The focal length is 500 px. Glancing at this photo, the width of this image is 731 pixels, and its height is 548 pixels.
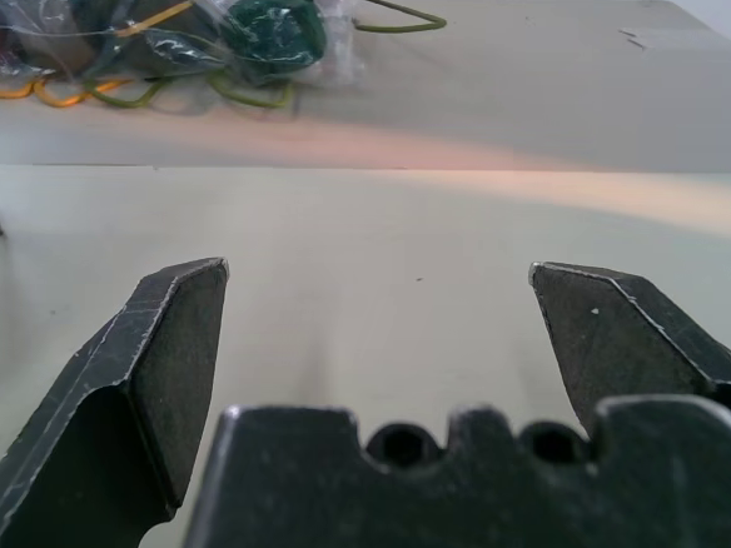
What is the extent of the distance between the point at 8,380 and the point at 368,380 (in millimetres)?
111

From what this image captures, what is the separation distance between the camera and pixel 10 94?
11.04 inches

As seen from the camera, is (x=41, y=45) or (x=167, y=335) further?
(x=41, y=45)

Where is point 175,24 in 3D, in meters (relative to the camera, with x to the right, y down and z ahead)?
(-0.112, -0.148, 0.283)

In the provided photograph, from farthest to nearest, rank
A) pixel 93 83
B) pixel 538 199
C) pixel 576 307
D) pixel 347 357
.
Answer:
pixel 93 83 > pixel 538 199 > pixel 347 357 > pixel 576 307

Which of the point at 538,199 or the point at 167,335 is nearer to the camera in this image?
the point at 167,335

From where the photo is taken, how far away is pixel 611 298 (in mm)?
79

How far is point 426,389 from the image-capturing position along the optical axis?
151 mm

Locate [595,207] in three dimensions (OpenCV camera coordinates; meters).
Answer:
(0.109, -0.032, 0.238)

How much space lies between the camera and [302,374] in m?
0.154

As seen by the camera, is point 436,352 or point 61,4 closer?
point 436,352

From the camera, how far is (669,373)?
66 millimetres

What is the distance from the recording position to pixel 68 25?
10.87 inches

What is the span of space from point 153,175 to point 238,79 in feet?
0.341

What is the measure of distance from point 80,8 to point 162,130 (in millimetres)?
89

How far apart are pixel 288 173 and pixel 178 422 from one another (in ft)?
0.637

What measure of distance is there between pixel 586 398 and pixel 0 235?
0.222 meters

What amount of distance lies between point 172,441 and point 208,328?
0.025 metres

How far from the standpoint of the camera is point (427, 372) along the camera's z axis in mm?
156

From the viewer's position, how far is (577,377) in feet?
0.290

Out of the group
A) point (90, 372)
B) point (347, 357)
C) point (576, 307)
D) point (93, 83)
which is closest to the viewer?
point (90, 372)

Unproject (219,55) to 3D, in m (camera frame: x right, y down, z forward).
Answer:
(-0.089, -0.134, 0.295)

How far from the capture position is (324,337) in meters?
0.166
